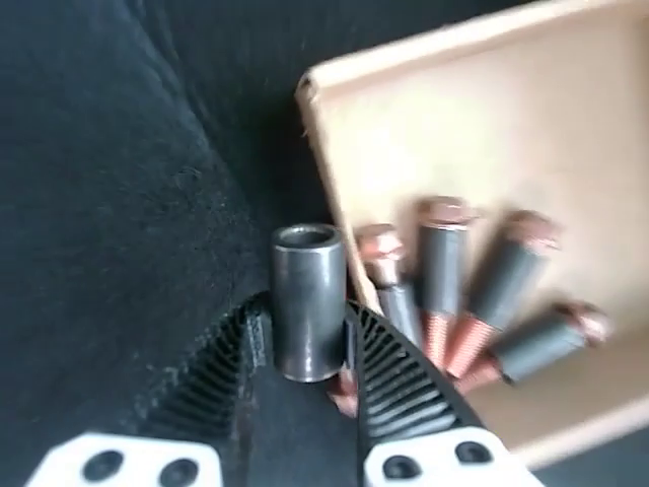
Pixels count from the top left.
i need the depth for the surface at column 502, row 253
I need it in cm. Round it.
21 cm
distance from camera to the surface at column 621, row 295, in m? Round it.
0.23 m
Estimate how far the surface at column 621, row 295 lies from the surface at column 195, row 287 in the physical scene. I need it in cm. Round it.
20 cm
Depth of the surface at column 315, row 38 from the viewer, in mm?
178 mm
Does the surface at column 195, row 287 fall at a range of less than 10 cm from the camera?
no
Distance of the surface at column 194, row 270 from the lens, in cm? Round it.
19 cm
